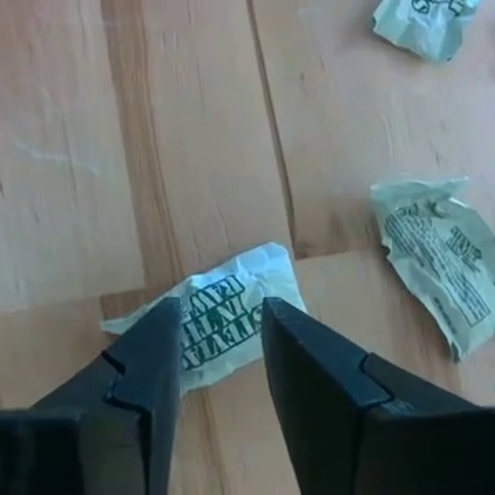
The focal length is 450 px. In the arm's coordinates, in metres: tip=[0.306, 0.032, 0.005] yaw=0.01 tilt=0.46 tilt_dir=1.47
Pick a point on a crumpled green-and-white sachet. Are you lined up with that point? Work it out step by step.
Crumpled green-and-white sachet: at (213, 319)
Spot straight below the gripper: (227, 319)
Gap right in the image ≈ -0.004 m
Gap up in the image ≈ 0.000 m
Image right, in the arm's axes = (cos(yaw), sin(yaw)) = (cos(0.01), sin(0.01)) = (1.000, 0.010)
Image up, in the arm's axes = (-sin(yaw), cos(yaw)) = (-0.010, 1.000)
Move = gap right × image right + gap up × image up = -0.004 × (1.000, 0.010) + 0.000 × (-0.010, 1.000) = (-0.004, 0.000) m
Goal = tip + move = (0.306, 0.032) + (-0.004, 0.000) = (0.302, 0.032) m
Length of the move = √((-0.004)² + 0.000²) = 0.004 m
Lined up (within 0.02 m)? 0.004 < 0.02, so yes
